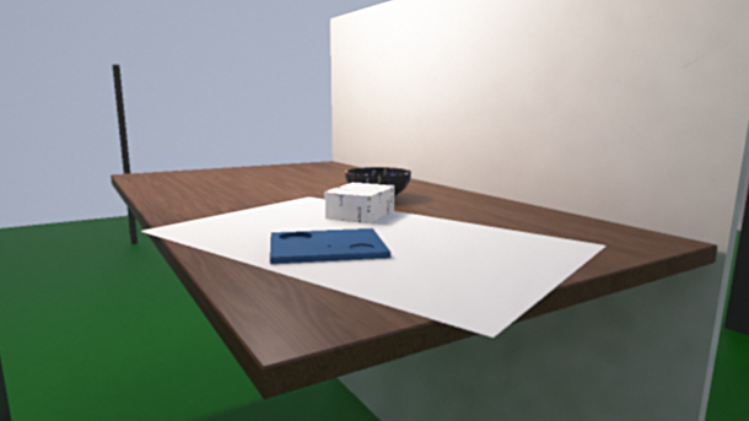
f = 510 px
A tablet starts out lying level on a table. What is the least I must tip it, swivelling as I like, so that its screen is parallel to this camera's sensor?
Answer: 78°.
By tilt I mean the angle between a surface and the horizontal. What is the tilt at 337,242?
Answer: 0°.
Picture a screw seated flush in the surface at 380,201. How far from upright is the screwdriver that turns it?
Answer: 90°.
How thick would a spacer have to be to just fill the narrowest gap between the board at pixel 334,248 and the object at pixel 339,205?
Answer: 6.7 centimetres.
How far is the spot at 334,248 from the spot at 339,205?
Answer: 20.7 centimetres.
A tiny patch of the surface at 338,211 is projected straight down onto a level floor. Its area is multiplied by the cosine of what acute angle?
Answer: 90°.
